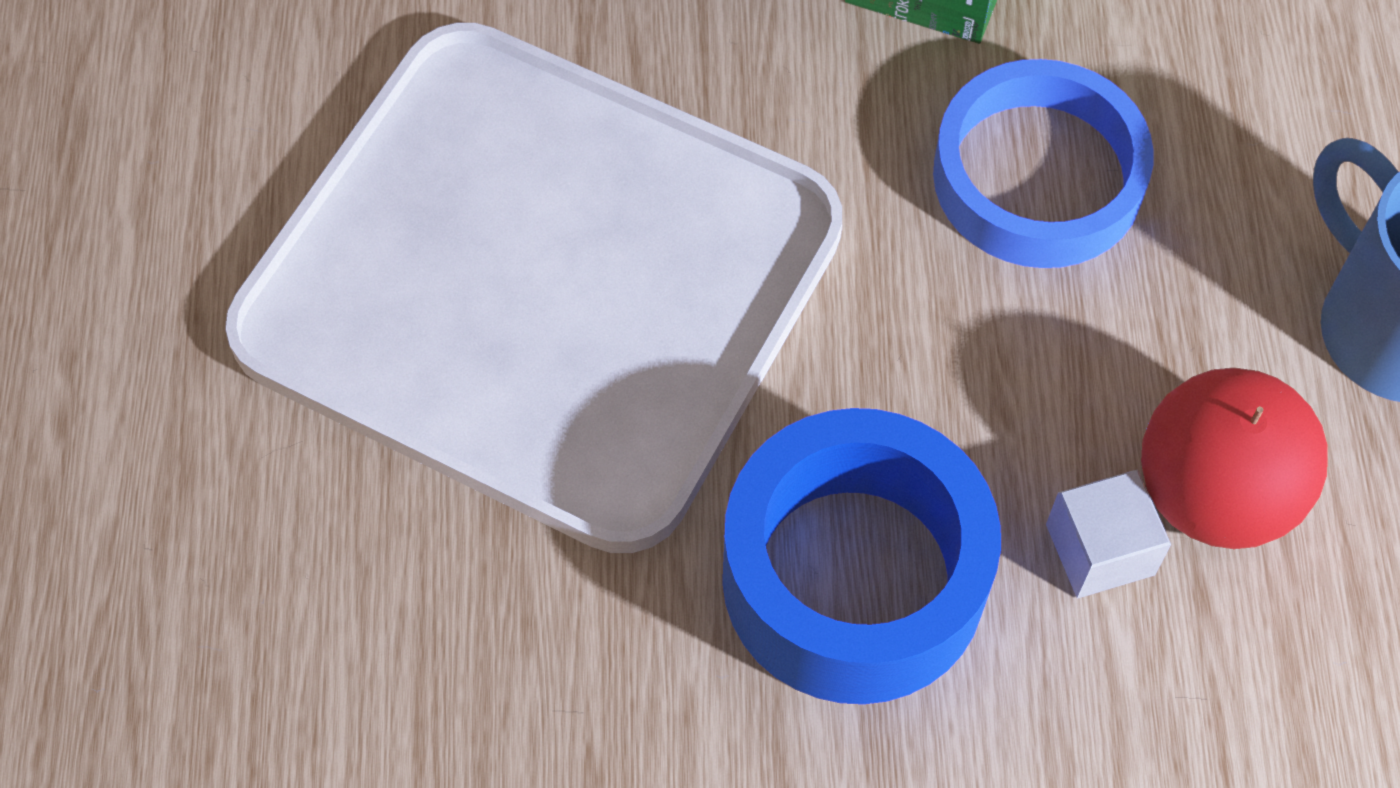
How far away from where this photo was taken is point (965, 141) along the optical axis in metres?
0.968

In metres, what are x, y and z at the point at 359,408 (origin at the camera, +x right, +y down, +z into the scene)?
(-0.142, 0.006, 0.902)

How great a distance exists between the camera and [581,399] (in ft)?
2.968

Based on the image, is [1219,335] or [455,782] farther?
[1219,335]

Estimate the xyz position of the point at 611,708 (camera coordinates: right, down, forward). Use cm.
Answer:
(-3.5, 12.3, 84.7)

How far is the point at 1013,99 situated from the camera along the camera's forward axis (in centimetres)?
97.0

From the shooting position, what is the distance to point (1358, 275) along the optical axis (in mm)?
876

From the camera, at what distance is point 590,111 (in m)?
0.970

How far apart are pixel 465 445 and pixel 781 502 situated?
0.444 feet

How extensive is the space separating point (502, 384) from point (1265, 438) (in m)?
0.311

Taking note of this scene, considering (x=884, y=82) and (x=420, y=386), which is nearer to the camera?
(x=420, y=386)

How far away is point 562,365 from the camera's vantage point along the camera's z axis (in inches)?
35.90

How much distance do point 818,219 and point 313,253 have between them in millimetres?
220

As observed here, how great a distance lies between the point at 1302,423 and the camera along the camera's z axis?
83.7cm

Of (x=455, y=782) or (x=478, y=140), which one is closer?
(x=455, y=782)

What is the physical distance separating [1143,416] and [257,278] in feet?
1.244

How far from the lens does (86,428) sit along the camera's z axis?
0.900 m
